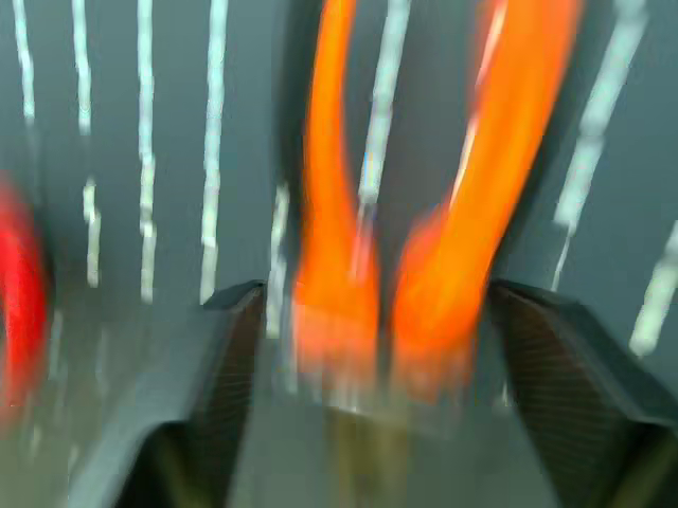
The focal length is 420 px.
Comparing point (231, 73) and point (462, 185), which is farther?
point (231, 73)

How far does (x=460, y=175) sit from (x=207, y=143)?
0.07 metres

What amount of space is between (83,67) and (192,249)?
0.06 m

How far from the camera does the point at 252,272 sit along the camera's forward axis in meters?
0.12

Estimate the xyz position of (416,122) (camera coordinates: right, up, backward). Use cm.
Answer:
(2.0, 3.1, -10.0)

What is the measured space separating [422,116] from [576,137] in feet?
0.11

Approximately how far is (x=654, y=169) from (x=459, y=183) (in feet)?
0.14

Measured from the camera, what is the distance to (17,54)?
0.430 ft

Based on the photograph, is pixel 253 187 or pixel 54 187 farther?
pixel 54 187

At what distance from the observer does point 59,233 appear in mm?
144

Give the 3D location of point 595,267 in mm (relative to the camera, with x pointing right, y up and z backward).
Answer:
(62, -3, -98)

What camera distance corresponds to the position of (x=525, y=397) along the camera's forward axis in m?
0.08

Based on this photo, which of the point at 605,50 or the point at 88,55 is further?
the point at 88,55

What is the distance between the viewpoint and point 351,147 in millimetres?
104

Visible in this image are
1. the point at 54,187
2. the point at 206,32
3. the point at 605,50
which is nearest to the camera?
the point at 605,50

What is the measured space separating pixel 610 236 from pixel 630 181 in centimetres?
1.3

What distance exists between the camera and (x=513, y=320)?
0.282 ft

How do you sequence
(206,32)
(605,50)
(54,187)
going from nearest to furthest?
(605,50) < (206,32) < (54,187)

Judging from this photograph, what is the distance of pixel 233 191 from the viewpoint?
11.9 cm

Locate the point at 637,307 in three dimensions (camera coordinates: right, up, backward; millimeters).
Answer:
(72, -13, -97)

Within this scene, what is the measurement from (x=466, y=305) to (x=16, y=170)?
0.15 metres

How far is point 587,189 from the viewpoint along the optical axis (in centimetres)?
9.5

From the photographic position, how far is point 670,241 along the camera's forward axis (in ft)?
0.30
